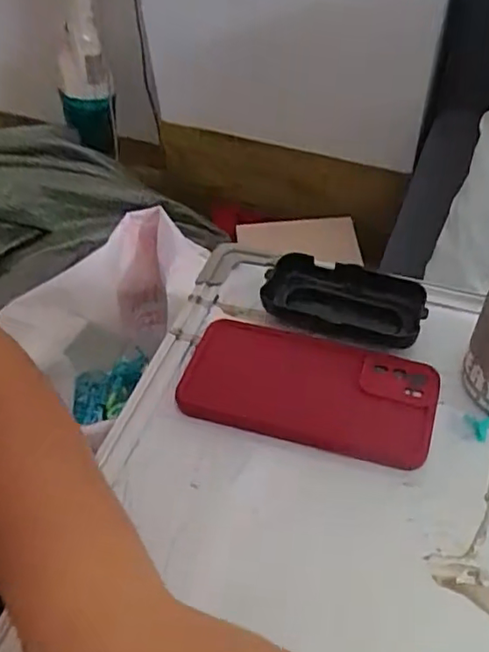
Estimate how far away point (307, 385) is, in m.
0.370
